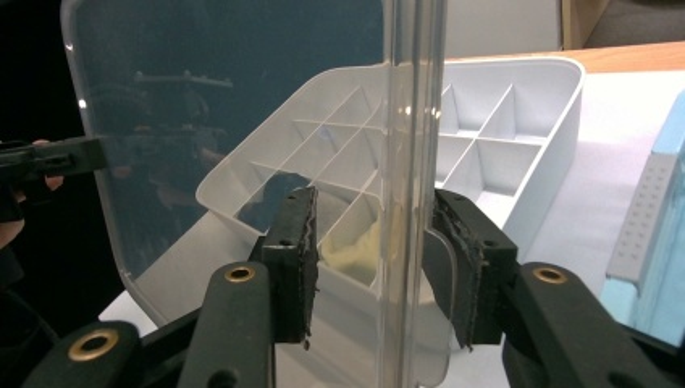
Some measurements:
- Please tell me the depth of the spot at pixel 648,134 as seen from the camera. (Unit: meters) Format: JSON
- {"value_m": 0.28}
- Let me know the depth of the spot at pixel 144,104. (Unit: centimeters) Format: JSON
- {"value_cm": 21}
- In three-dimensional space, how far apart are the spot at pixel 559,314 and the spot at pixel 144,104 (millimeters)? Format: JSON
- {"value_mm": 233}
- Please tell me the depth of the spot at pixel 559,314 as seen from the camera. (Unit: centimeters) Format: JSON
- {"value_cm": 6}
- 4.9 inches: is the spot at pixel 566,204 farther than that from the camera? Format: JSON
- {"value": true}
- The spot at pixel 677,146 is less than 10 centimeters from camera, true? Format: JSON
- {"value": false}
